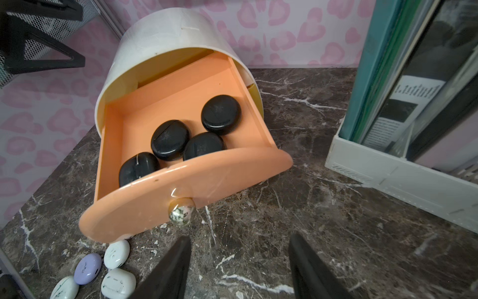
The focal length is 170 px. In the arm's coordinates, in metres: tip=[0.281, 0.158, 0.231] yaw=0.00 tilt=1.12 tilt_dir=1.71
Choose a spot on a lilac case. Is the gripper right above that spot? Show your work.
Lilac case: at (88, 267)
Where the gripper would land: (273, 269)
Gap right in the picture ≈ -0.359 m
Gap up in the picture ≈ 0.004 m
Picture right, in the arm's axes = (cos(yaw), sin(yaw)) = (cos(0.00), sin(0.00)) = (1.000, 0.000)
Picture up, in the arm's axes = (-sin(yaw), cos(yaw)) = (0.000, 1.000)
Move = gap right × picture right + gap up × picture up = -0.359 × (1.000, 0.000) + 0.004 × (0.000, 1.000) = (-0.359, 0.004) m
New position = tip + move = (0.281, 0.158) + (-0.359, 0.004) = (-0.078, 0.162) m
Length of the move = √((-0.359)² + 0.004²) = 0.359 m
Lined up (within 0.02 m)? 0.359 ≥ 0.02, so no
